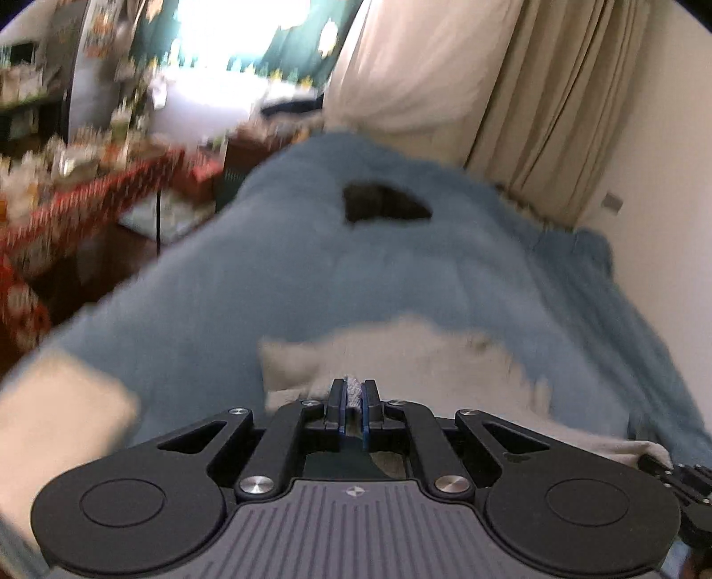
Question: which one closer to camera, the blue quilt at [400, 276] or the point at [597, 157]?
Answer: I'd say the blue quilt at [400, 276].

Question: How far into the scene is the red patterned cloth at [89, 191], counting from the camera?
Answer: Estimated at 77.6 centimeters.

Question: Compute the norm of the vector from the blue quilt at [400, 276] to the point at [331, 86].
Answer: Best guess: 142.9 centimeters.

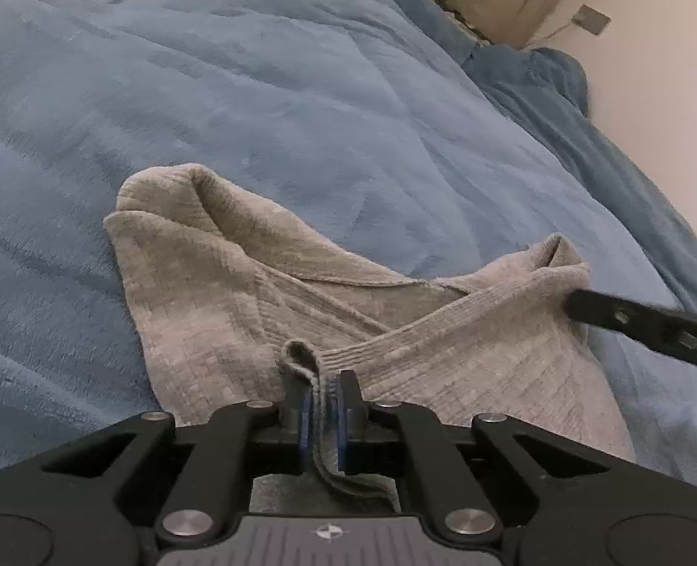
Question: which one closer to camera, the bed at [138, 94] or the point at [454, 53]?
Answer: I'd say the bed at [138, 94].

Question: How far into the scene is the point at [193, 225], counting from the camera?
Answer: Estimated at 18.2 centimeters.

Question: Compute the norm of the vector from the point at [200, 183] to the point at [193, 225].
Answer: Best guess: 1.8 centimeters.

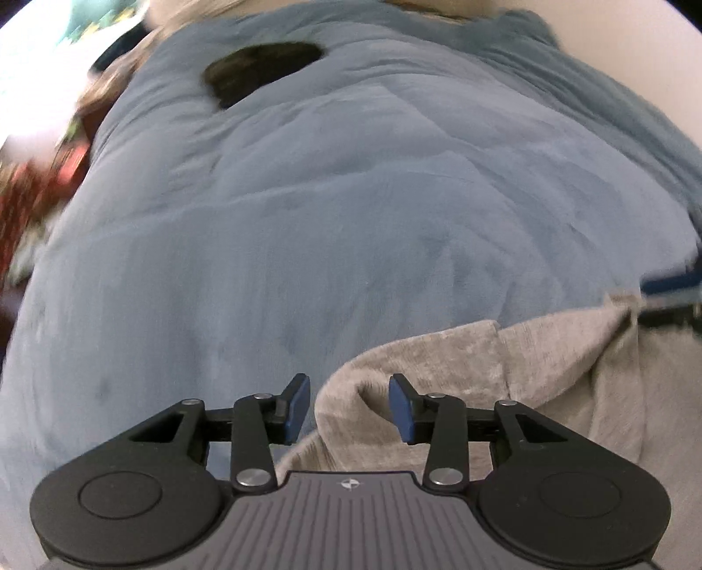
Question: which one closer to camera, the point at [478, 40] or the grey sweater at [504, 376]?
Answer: I'd say the grey sweater at [504, 376].

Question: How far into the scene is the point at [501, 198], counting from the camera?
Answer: Estimated at 29.8 centimeters.

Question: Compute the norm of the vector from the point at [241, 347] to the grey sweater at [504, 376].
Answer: Best guess: 18.2 centimeters.

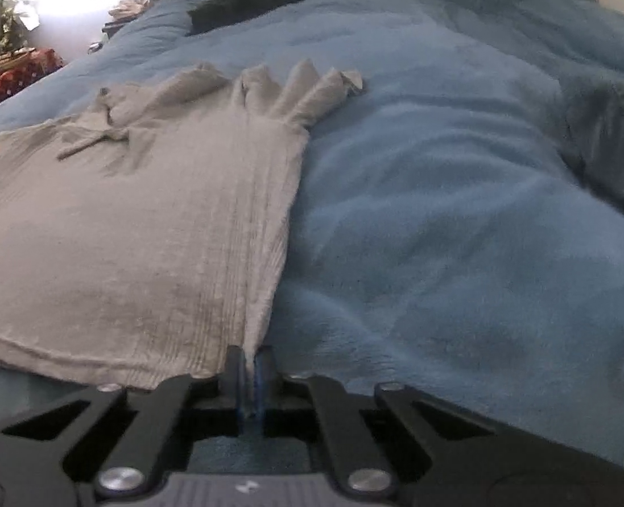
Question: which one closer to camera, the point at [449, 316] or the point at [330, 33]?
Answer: I'd say the point at [449, 316].

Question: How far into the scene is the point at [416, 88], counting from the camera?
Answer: Estimated at 32.9 centimeters.

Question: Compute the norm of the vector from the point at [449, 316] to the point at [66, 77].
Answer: Best guess: 83.4 centimeters.

